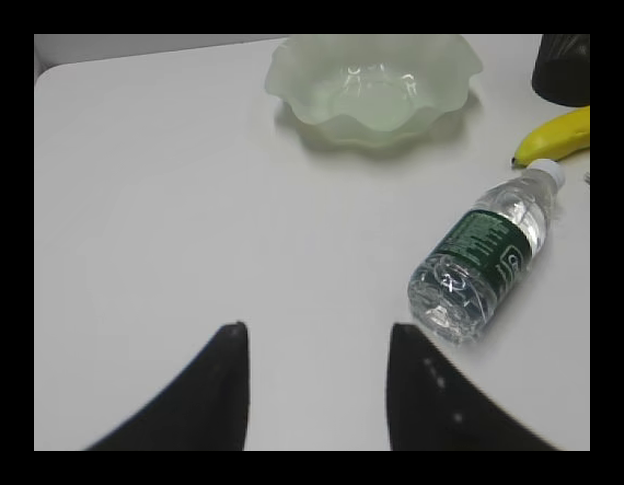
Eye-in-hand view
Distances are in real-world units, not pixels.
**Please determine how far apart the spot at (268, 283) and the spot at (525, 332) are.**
About 197 mm.

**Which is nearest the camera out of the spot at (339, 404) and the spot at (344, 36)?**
The spot at (339, 404).

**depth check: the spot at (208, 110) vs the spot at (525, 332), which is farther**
The spot at (208, 110).

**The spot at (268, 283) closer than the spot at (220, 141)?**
Yes.

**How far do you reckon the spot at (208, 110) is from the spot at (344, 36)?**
About 174 mm.

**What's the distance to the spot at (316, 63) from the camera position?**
About 598 mm.

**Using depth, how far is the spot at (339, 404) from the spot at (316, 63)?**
About 386 mm.

